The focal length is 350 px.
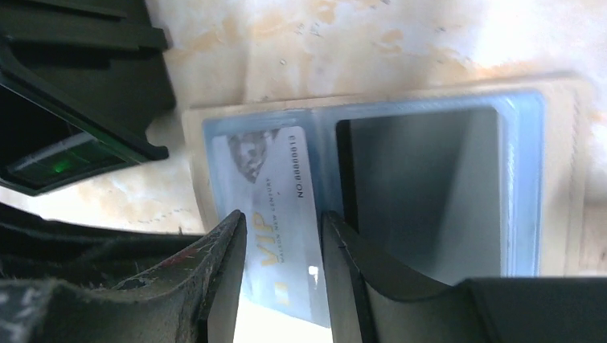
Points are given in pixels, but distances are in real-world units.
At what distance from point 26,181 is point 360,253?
199mm

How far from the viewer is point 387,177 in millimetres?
133

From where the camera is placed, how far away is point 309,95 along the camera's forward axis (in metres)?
0.145

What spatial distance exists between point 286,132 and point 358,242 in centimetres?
5.5

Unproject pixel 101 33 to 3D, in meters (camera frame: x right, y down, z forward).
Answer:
(-0.081, -0.056, 0.136)

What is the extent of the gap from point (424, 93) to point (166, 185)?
5.71 inches

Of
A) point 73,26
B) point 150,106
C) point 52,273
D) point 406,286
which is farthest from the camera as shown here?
point 150,106

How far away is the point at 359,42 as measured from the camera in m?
0.131

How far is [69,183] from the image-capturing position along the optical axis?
186mm

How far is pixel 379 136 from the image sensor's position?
13.2 cm

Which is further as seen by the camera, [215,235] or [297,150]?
[297,150]

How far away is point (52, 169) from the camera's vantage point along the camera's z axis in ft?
0.586

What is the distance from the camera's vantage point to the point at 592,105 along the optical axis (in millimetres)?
105

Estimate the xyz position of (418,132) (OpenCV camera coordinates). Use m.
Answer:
(0.041, -0.014, 0.126)

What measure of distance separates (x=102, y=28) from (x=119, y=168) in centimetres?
6.2

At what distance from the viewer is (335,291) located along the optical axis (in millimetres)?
107

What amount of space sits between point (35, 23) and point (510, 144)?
16.5cm

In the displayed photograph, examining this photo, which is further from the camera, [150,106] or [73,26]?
[150,106]

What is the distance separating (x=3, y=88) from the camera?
190 millimetres

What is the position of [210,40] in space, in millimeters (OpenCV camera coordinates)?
(-44, -61, 161)

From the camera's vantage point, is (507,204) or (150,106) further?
(150,106)

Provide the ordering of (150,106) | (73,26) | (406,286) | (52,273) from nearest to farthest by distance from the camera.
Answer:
(406,286) < (52,273) < (73,26) < (150,106)

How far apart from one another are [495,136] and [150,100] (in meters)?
0.146
